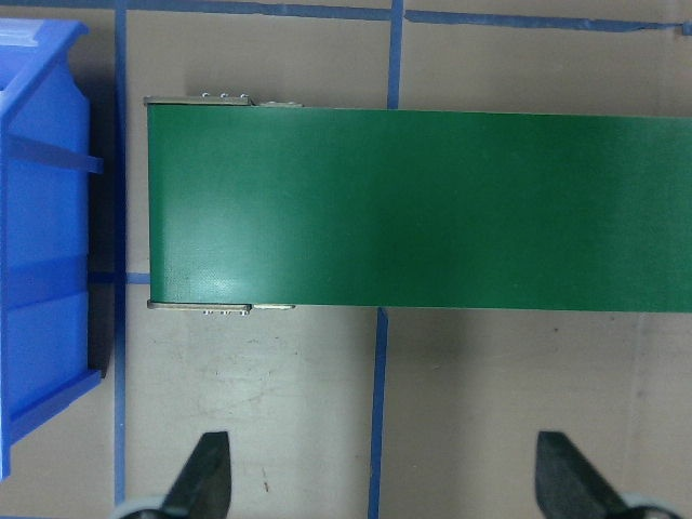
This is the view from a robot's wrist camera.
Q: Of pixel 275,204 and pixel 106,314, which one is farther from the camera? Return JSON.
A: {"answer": "pixel 106,314"}
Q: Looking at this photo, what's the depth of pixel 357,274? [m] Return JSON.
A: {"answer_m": 0.388}
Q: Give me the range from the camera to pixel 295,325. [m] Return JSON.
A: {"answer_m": 0.462}
